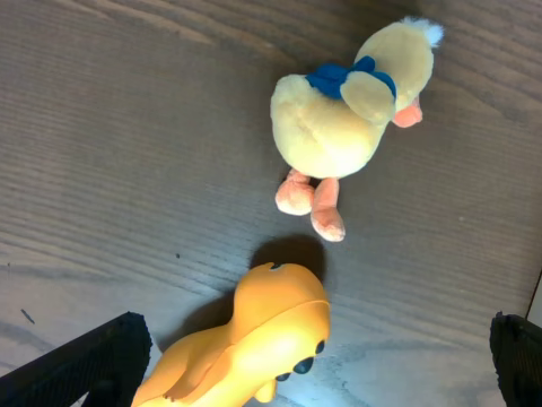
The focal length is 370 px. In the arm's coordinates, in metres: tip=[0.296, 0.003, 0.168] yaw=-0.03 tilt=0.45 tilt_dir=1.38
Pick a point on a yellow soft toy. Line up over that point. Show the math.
Yellow soft toy: at (338, 103)
Spot straight below the gripper: (296, 246)
Gap right in the image ~ 0.020 m
Gap up in the image ~ 0.089 m
Image right, in the arm's axes = (cos(yaw), sin(yaw)) = (cos(-0.03), sin(-0.03)) = (1.000, -0.030)
Image up, in the arm's axes = (-sin(yaw), cos(yaw)) = (0.030, 1.000)
Move = gap right * image right + gap up * image up = 0.020 * (1.000, -0.030) + 0.089 * (0.030, 1.000) = (0.023, 0.088) m
Goal = tip + move = (0.296, 0.003) + (0.023, 0.088) = (0.319, 0.091) m
Length of the move = sqrt(0.023**2 + 0.088**2) = 0.091 m
Lined up already (within 0.02 m)? 0.091 >= 0.02, so no
